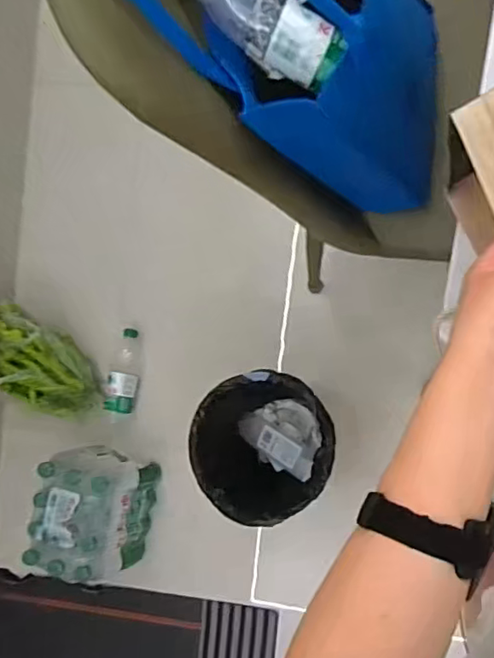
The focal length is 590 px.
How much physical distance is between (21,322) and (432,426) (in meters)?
1.140

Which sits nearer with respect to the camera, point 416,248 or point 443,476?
point 443,476

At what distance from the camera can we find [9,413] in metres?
1.354

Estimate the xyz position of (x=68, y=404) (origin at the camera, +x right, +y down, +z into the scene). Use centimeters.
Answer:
(-37.7, 17.4, 131.5)

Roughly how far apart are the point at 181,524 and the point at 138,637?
1.453 feet

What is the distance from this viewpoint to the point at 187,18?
667 mm

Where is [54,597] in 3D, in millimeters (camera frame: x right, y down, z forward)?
(-443, 621, 1323)

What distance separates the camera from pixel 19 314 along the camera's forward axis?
134.0cm

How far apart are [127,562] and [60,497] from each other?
196mm

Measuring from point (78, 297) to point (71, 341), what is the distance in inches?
4.35

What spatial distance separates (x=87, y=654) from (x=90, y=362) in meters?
0.716

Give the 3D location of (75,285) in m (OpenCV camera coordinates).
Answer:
(-0.379, -0.079, 1.445)

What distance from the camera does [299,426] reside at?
1.179 metres

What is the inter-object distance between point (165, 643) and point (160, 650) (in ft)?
0.067

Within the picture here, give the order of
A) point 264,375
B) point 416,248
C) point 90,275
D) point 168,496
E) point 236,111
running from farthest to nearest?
1. point 90,275
2. point 168,496
3. point 264,375
4. point 416,248
5. point 236,111

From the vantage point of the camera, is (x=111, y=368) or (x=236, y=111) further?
(x=111, y=368)

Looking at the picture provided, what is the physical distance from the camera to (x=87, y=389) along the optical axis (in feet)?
4.331

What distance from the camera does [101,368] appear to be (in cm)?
136.8

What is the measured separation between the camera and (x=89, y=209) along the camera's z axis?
1.482 m

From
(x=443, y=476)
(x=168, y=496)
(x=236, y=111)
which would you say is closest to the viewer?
(x=443, y=476)

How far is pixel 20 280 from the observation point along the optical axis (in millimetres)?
1494

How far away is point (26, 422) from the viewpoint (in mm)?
1390

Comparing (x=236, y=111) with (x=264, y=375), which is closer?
(x=236, y=111)
